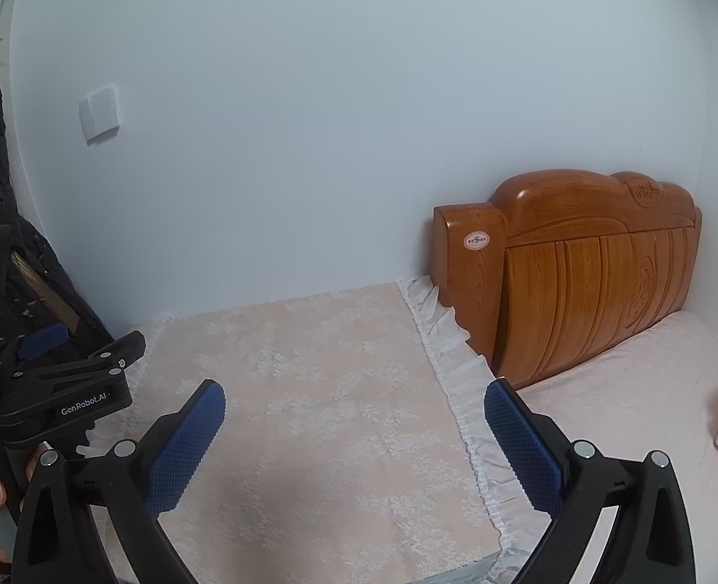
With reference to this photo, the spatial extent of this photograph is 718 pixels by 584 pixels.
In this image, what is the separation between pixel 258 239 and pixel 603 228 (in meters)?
0.834

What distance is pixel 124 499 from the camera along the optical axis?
0.044 meters

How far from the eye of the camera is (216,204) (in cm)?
54.3

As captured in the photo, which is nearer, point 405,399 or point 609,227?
point 405,399

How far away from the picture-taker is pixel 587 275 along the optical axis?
64.2 cm

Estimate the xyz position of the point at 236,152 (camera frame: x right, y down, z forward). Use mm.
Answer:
(-219, -250, 497)

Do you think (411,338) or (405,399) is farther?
(411,338)

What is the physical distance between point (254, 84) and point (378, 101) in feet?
0.722

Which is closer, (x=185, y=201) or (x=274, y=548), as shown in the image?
(x=274, y=548)

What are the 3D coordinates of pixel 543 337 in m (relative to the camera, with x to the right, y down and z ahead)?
(0.455, 0.111, 0.676)

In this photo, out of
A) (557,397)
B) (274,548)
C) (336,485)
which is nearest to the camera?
(274,548)

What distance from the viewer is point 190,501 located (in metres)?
0.326

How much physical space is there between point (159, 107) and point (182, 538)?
68.8 cm

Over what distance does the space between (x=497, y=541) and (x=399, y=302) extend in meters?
0.488

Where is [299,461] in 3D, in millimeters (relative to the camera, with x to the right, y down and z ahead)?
(-82, 236, 389)

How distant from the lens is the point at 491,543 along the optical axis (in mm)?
265

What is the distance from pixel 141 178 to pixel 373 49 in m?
0.489

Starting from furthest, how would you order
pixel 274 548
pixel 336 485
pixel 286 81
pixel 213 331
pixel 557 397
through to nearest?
pixel 557 397 > pixel 213 331 > pixel 286 81 > pixel 336 485 > pixel 274 548

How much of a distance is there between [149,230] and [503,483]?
0.751 metres

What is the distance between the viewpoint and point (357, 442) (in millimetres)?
411

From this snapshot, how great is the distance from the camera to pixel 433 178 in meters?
0.594

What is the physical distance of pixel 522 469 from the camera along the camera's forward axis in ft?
0.248

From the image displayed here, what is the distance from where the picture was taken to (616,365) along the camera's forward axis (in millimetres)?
778
